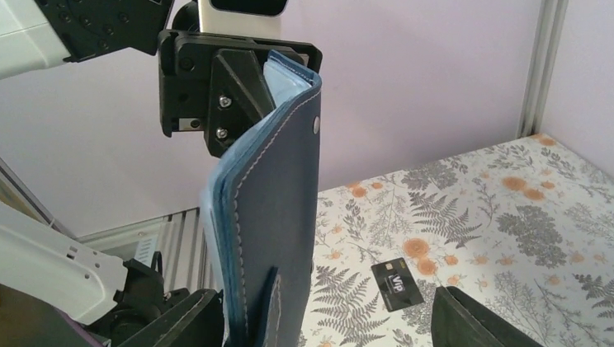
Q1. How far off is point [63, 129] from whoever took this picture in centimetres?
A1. 62.1 centimeters

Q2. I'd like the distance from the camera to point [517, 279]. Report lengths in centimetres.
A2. 48.0 centimeters

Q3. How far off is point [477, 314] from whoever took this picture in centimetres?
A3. 7.2 centimeters

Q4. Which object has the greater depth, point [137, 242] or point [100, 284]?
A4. Point [137, 242]

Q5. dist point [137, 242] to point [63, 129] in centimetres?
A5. 24.3 centimeters

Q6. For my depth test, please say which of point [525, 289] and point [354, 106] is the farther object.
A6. Point [354, 106]

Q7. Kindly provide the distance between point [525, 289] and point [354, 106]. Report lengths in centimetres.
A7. 41.3 centimeters

